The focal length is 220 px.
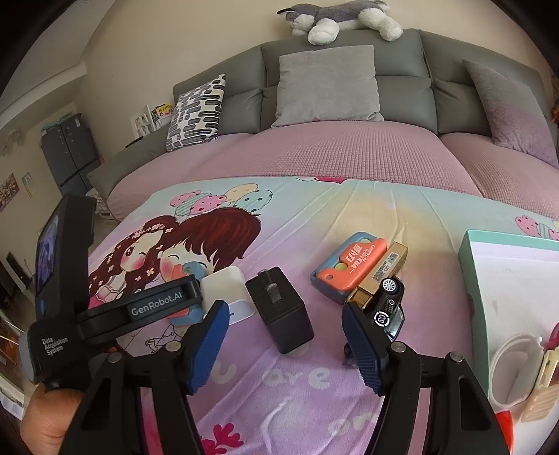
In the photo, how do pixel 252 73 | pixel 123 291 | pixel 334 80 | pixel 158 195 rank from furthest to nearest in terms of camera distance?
1. pixel 252 73
2. pixel 334 80
3. pixel 158 195
4. pixel 123 291

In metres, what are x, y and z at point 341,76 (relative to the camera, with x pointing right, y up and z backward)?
(0.206, 0.607, -0.566)

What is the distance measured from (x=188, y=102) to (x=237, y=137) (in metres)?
0.38

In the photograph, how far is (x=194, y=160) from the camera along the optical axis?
27.95 inches

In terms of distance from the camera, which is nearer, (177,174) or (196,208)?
(196,208)

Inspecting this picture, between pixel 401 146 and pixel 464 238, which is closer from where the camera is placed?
pixel 464 238

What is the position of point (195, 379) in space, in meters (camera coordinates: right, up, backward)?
(-0.033, -0.049, -0.064)

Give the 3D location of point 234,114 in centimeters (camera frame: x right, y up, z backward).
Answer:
(-24.3, 66.5, -91.3)

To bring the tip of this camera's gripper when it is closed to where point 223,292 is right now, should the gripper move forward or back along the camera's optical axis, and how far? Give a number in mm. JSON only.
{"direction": "forward", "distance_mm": 43}

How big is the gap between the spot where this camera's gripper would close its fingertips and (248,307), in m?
0.05

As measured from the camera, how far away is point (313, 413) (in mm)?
109

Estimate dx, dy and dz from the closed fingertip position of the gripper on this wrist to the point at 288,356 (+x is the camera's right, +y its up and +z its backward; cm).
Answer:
(0.3, -4.4, -1.6)

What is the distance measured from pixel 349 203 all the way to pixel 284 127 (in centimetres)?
58.5

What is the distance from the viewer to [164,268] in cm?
24.8

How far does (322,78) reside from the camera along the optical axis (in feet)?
1.93

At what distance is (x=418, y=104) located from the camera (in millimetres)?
571

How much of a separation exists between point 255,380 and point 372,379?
0.10 metres

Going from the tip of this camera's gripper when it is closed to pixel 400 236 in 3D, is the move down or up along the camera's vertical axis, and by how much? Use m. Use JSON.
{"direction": "up", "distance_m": 0.048}

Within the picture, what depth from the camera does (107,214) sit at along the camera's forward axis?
1919 mm

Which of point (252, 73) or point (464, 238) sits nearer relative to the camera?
point (464, 238)

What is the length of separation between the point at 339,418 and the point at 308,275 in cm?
12.6

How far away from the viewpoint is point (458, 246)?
17.0 cm

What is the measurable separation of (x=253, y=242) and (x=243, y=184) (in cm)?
17.4

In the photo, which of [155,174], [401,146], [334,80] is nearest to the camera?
[401,146]

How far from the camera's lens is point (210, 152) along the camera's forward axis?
75.2 cm

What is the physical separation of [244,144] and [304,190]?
44.6cm

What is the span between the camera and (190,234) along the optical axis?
28.0 centimetres
